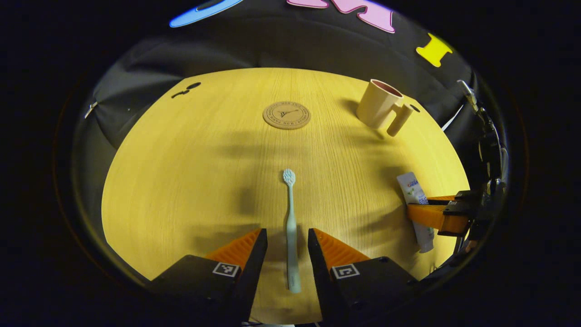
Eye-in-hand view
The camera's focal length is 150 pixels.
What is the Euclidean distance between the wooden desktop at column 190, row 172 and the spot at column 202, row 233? 100 millimetres
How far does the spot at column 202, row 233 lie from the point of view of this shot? 137 millimetres
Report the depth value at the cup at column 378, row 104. 209 millimetres
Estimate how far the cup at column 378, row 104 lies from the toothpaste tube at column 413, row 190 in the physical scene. 182 millimetres
